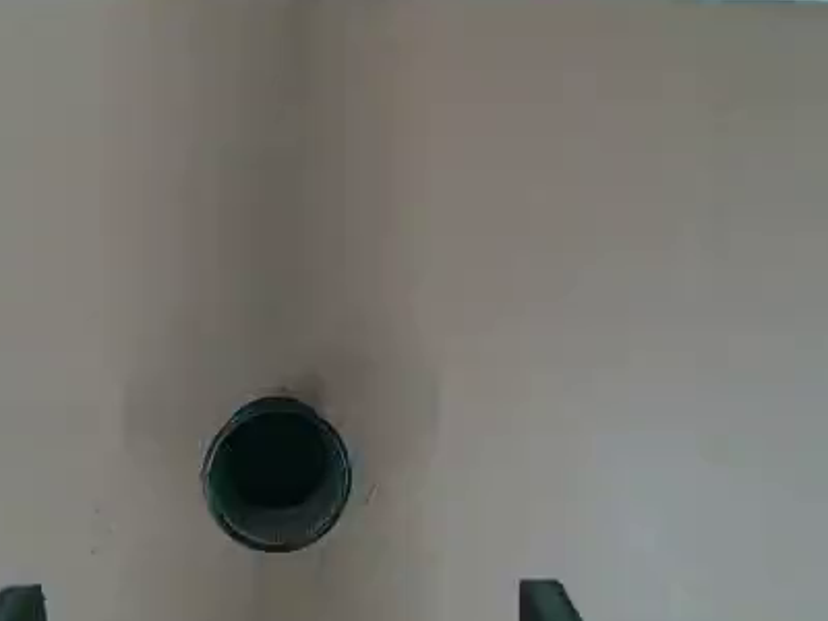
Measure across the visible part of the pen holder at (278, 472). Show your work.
Real size ~ 9.5 cm
Edges: (225, 425), (328, 529)
Size in the image = sqrt((328 - 225)**2 + (529 - 425)**2) = 146 px
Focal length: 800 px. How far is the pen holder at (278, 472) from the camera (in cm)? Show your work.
Distance from the camera = focal length * real size / size in the image = 800 * 9.5 / 146 = 52.1 cm
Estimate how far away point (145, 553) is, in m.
0.57
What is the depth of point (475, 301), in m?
0.59
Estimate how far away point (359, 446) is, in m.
0.58
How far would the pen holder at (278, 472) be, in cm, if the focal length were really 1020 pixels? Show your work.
Distance from the camera = focal length * real size / size in the image = 1020 * 9.5 / 146 = 66.4 cm
